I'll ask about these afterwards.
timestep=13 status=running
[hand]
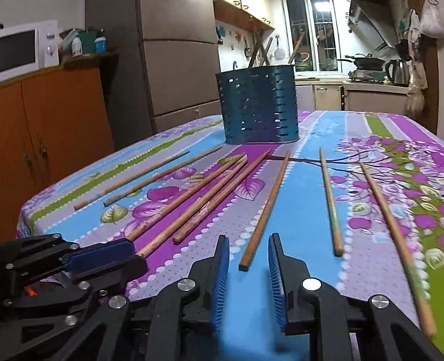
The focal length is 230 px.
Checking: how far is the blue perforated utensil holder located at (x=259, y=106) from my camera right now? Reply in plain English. I'd say 38.5 cm.
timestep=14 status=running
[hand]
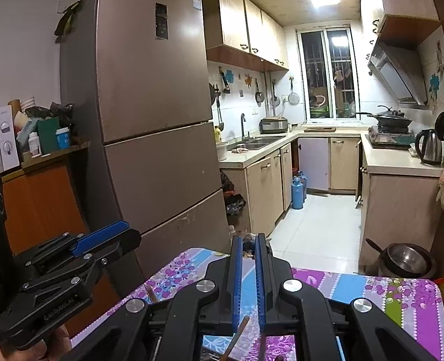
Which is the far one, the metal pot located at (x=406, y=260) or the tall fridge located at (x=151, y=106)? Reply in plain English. The farther one is the metal pot.
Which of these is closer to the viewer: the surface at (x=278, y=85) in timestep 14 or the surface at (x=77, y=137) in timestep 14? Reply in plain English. Closer: the surface at (x=77, y=137) in timestep 14
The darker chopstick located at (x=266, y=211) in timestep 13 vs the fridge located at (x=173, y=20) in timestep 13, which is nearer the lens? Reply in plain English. That would be the darker chopstick.
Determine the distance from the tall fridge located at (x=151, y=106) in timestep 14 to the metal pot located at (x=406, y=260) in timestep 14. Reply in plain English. Best guess: 153.4 cm.
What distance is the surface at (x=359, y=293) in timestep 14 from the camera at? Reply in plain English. Roughly 41.7 cm from the viewpoint.
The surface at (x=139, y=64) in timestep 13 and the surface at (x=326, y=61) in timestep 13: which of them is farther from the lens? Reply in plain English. The surface at (x=326, y=61) in timestep 13 is the more distant one.
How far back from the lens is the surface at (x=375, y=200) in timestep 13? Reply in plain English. Looks like 17.8 cm.
